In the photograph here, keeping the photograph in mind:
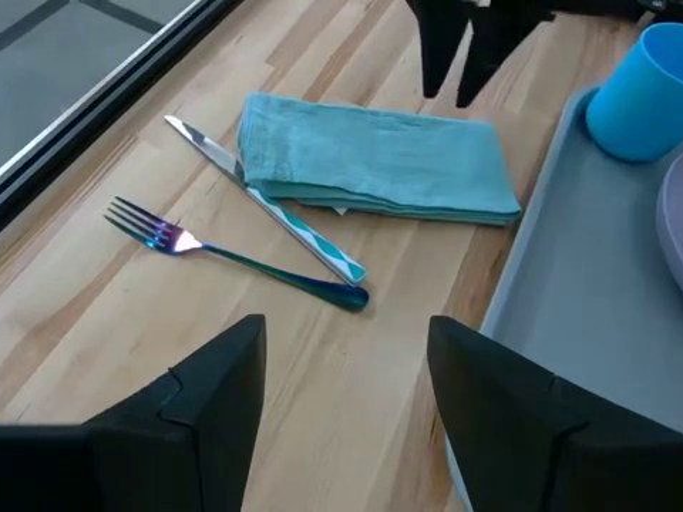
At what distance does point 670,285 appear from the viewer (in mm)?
391

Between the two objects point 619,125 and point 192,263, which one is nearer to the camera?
point 192,263

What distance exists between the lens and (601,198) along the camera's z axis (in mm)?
430

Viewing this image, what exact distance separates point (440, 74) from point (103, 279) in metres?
0.300

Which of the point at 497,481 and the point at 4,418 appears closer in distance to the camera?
the point at 497,481

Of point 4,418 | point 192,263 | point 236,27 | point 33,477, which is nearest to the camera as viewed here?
point 33,477

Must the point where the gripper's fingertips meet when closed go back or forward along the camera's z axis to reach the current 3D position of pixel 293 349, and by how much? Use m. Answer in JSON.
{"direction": "forward", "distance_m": 0.210}

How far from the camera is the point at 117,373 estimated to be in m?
0.292

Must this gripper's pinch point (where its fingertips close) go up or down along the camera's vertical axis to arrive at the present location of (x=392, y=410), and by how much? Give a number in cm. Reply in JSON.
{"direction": "down", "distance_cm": 8.3}

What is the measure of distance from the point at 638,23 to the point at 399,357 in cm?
55.0

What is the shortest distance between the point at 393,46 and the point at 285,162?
21.8 cm

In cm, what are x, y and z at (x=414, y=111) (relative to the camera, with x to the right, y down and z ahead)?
(7.1, -14.2, 45.9)

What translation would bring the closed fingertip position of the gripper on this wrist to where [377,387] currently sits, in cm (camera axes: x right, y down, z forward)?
(2.1, 6.9, 20.4)

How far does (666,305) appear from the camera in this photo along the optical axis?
38.1 cm

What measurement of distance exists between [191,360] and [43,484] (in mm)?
45

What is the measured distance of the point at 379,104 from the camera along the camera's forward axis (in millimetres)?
458

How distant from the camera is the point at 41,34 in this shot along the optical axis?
171.6 cm

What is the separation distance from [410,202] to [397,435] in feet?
0.603

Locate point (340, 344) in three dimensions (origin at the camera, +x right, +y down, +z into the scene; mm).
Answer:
(-1, 63, 326)

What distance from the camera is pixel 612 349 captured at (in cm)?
35.3

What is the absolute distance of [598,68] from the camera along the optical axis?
53.4 cm

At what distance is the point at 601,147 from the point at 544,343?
0.741 ft

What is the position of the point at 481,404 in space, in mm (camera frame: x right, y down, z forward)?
(24, 26, 81)

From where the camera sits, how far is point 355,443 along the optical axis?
29.3 centimetres

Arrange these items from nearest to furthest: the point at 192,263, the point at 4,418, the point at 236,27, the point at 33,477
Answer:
1. the point at 33,477
2. the point at 4,418
3. the point at 192,263
4. the point at 236,27

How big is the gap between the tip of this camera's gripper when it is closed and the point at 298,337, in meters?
0.220

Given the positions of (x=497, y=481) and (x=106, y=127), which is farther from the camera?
(x=106, y=127)
